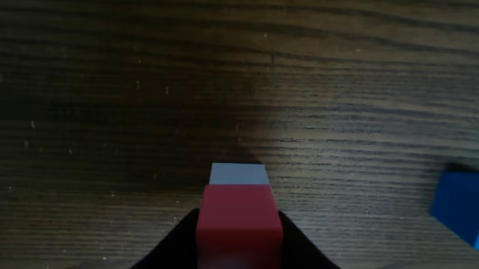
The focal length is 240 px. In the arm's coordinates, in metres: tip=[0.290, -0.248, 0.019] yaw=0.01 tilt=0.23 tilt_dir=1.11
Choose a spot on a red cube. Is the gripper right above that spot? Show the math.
Red cube: at (239, 220)
Where the gripper would land: (232, 189)
Gap right in the image ≈ 0.001 m
Gap up in the image ≈ 0.015 m (as if seen from straight overhead; perspective puts the point's pixel below the landing spot)
Image right, in the arm's axes = (cos(yaw), sin(yaw)) = (cos(0.01), sin(0.01)) = (1.000, 0.010)
Image up, in the arm's axes = (-sin(yaw), cos(yaw)) = (-0.010, 1.000)
Move = gap right * image right + gap up * image up = 0.001 * (1.000, 0.010) + 0.015 * (-0.010, 1.000) = (0.001, 0.015) m
Target = tip + move = (0.290, -0.248) + (0.001, 0.015) = (0.291, -0.233) m
Length of the move = sqrt(0.001^2 + 0.015^2) = 0.015 m
Lined up (within 0.02 m)? 0.015 < 0.02, so yes
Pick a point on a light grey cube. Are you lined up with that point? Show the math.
Light grey cube: at (239, 174)
Where the gripper would land: (232, 189)
Gap right in the image ≈ 0.003 m
Gap up in the image ≈ 0.014 m
Image right, in the arm's axes = (cos(yaw), sin(yaw)) = (cos(0.01), sin(0.01)) = (1.000, 0.010)
Image up, in the arm's axes = (-sin(yaw), cos(yaw)) = (-0.010, 1.000)
Move = gap right * image right + gap up * image up = 0.003 * (1.000, 0.010) + 0.014 * (-0.010, 1.000) = (0.003, 0.014) m
Target = tip + move = (0.290, -0.248) + (0.003, 0.014) = (0.293, -0.234) m
Length of the move = sqrt(0.003^2 + 0.014^2) = 0.014 m
Lined up (within 0.02 m)? 0.014 < 0.02, so yes
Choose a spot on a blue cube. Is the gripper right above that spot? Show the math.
Blue cube: at (456, 213)
Where the gripper would land: (232, 189)
Gap right in the image ≈ 0.108 m
Gap up in the image ≈ -0.007 m
Image right, in the arm's axes = (cos(yaw), sin(yaw)) = (cos(0.01), sin(0.01)) = (1.000, 0.010)
Image up, in the arm's axes = (-sin(yaw), cos(yaw)) = (-0.010, 1.000)
Move = gap right * image right + gap up * image up = 0.108 * (1.000, 0.010) + (-0.007) * (-0.010, 1.000) = (0.108, -0.006) m
Target = tip + move = (0.290, -0.248) + (0.108, -0.006) = (0.398, -0.254) m
Length of the move = sqrt(0.108^2 + (-0.006)^2) = 0.108 m
Lined up (within 0.02 m)? 0.108 >= 0.02, so no
